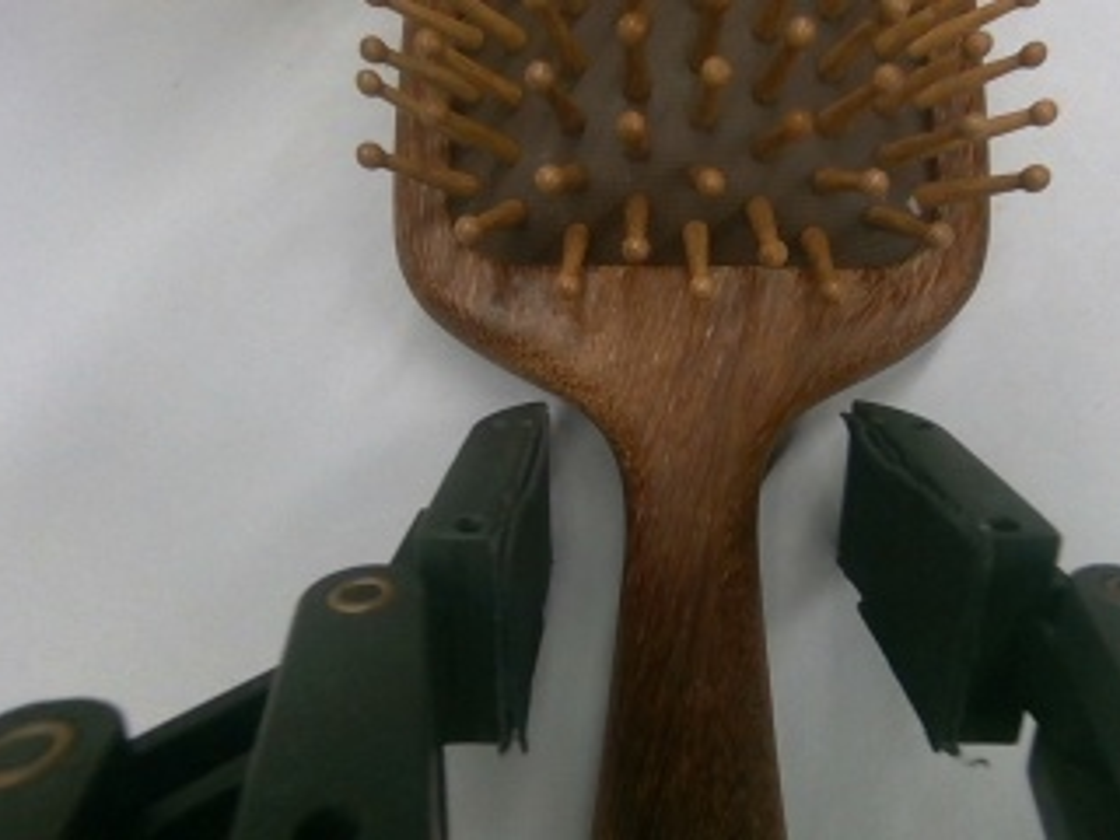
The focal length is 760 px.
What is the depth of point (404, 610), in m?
0.06
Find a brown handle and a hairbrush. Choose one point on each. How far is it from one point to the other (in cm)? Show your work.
Brown handle: pixel (687, 778), depth ≈ 7.8 cm
Hairbrush: pixel (694, 183), depth ≈ 8.6 cm
Offset across the image ≈ 6.4 cm
Depth offset = 8.6 - 7.8 = 0.8 cm
Total distance = sqrt(offset across the image^2 + depth offset^2) = sqrt(6.4^2 + 0.8^2) = 6.4 cm
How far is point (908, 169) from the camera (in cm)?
8.7
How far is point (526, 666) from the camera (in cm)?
8.0
